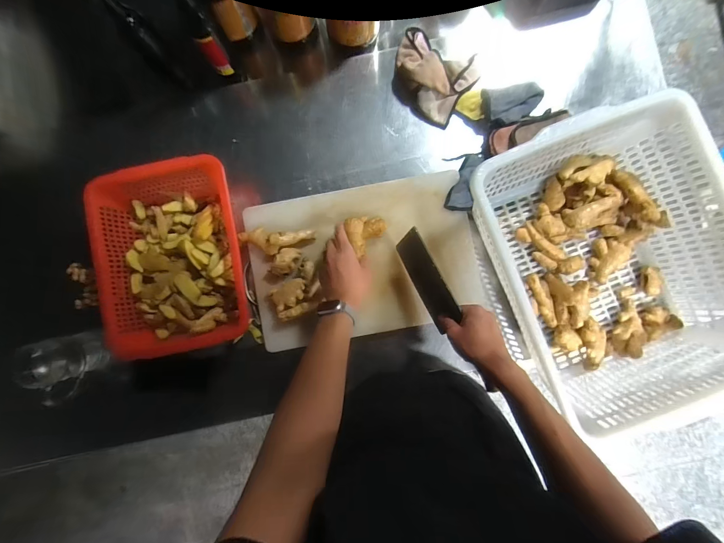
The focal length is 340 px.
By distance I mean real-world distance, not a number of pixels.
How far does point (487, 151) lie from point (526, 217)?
0.158m

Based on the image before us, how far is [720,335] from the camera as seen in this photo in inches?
23.85

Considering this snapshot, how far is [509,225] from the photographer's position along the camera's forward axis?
0.700 meters

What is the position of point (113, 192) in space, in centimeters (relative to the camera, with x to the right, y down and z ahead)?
(-47.3, -14.9, 63.9)

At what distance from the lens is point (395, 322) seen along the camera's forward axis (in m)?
0.670

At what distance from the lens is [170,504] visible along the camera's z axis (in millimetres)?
1588

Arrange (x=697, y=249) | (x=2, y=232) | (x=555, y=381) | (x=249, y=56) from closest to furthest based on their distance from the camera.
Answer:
(x=555, y=381) < (x=697, y=249) < (x=249, y=56) < (x=2, y=232)

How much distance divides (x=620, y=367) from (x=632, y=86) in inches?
22.84

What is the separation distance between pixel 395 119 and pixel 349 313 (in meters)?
0.439

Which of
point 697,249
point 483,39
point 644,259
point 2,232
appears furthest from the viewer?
point 2,232

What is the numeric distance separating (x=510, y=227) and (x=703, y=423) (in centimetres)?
167.1

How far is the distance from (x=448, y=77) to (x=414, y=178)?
0.224 metres

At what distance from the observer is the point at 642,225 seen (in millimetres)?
639

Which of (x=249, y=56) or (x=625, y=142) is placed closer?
(x=625, y=142)

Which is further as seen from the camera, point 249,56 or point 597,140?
point 249,56

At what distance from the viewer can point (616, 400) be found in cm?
59.1

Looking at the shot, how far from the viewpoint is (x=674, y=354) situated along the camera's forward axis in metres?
0.640

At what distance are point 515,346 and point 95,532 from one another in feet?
6.924

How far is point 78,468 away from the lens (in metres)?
1.515

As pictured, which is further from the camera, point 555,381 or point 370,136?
point 370,136

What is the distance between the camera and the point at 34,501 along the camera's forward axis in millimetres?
1508

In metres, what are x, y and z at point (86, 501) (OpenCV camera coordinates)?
(-1.283, 1.074, 1.568)

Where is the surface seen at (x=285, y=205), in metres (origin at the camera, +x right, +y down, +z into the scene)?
(-0.156, -0.134, 0.683)
